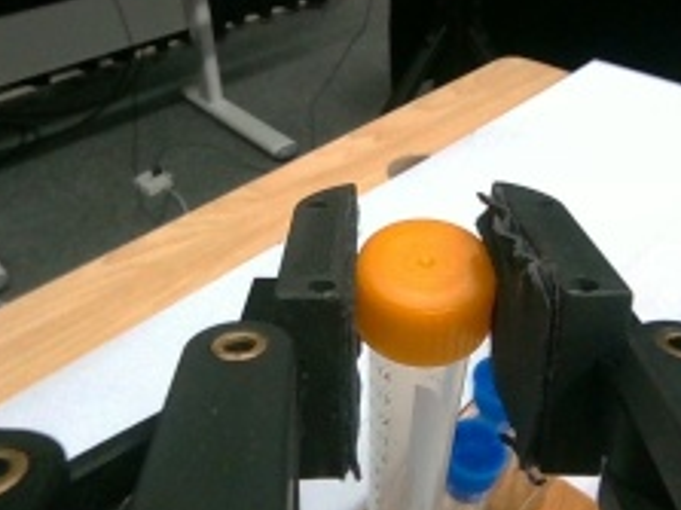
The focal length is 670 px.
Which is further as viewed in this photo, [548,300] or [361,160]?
[361,160]

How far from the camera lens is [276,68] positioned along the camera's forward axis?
6.953 ft

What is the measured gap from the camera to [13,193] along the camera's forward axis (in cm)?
161.1

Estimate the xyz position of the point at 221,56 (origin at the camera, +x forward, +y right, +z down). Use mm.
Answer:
(2210, -398, -667)

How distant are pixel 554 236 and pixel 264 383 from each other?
0.041 m

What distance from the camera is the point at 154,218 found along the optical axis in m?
1.508

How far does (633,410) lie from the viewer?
0.068 m

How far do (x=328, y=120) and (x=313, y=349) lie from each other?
71.02 inches

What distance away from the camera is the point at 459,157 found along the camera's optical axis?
50.8 centimetres

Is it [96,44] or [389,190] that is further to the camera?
[96,44]

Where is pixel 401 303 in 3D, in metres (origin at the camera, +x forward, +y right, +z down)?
(0.081, 0.007, 0.006)

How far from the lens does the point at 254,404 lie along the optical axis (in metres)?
0.062

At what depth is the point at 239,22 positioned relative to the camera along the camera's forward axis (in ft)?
7.709

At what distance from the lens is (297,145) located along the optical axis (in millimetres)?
1737

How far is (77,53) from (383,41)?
3.431ft

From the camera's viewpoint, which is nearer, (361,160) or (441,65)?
(361,160)

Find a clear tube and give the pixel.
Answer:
(413,450)

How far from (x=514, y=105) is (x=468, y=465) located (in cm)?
49.9
